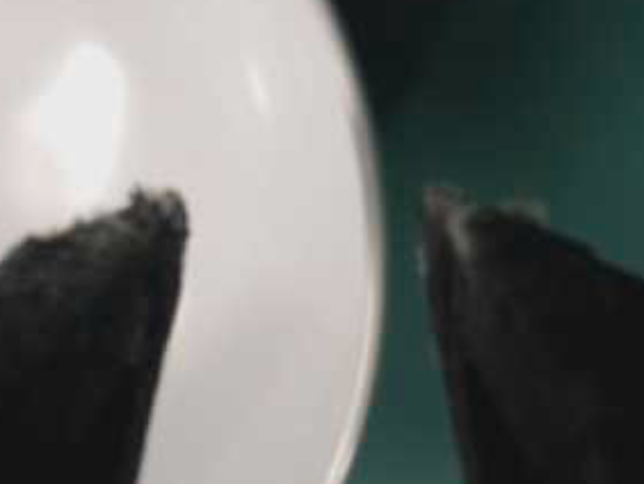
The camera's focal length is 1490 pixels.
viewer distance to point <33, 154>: 0.269m.
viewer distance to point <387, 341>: 0.260m.
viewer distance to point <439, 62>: 0.247m.
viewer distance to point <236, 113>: 0.244m.
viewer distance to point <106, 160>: 0.263m.
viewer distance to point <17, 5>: 0.261m.
